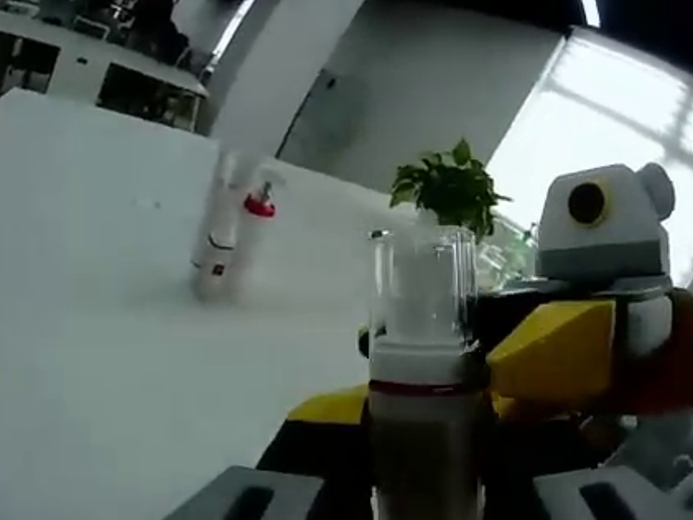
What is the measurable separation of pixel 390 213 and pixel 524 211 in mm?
1396

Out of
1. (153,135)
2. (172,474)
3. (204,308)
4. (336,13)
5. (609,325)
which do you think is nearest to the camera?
(609,325)

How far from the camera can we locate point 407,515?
84mm

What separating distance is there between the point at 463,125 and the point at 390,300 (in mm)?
2820

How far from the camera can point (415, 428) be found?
0.274ft

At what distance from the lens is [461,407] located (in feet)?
0.268

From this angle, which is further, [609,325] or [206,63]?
[206,63]

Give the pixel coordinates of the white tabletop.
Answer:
(78, 306)

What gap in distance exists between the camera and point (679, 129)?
1.442m

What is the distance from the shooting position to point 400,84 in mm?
2918

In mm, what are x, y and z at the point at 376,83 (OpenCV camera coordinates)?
(232, -1725, 3095)

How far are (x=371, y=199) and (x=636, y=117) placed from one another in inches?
80.99

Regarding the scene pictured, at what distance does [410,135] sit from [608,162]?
5.421 ft

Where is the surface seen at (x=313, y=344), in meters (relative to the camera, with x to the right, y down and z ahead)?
(-0.045, 0.108, 0.438)

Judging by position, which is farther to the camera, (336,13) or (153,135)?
(336,13)

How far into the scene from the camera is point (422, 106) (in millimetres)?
2771

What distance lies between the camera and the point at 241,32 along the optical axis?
2410 mm

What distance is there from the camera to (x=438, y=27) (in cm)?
269.8
